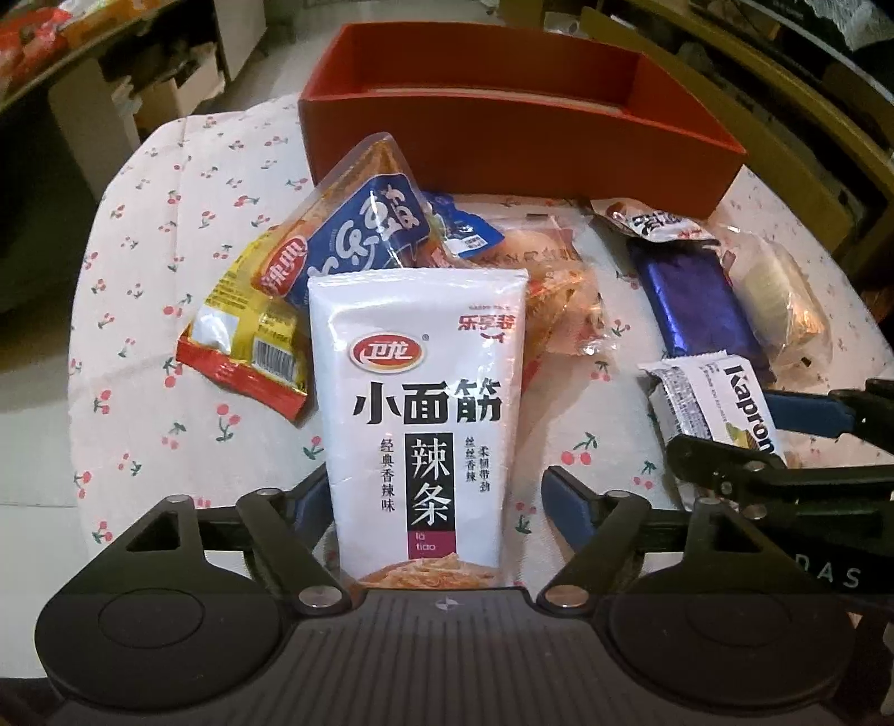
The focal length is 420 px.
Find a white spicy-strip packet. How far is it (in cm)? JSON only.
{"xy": [417, 354], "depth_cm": 12.6}
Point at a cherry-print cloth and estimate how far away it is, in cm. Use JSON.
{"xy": [153, 429], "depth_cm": 16.0}
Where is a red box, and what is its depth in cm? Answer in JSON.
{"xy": [485, 109], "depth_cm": 18.9}
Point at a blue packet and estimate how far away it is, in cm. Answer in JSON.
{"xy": [467, 235], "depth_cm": 19.3}
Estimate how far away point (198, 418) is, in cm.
16.5
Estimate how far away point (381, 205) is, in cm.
14.5
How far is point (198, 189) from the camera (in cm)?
24.1
